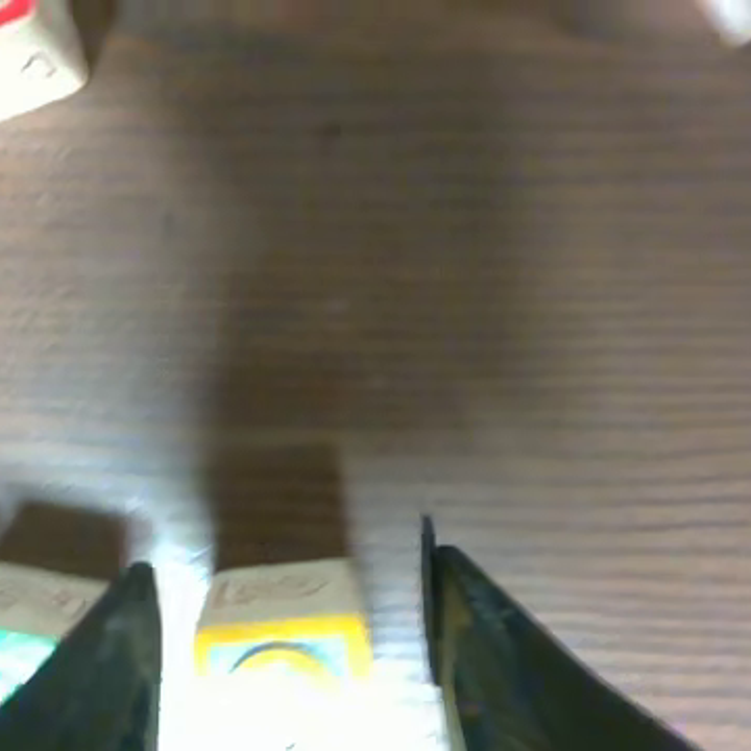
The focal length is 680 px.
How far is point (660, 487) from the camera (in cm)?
14.0
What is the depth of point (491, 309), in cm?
14.0
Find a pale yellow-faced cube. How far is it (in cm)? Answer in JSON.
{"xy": [282, 628], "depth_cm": 11.1}
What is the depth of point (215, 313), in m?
0.141
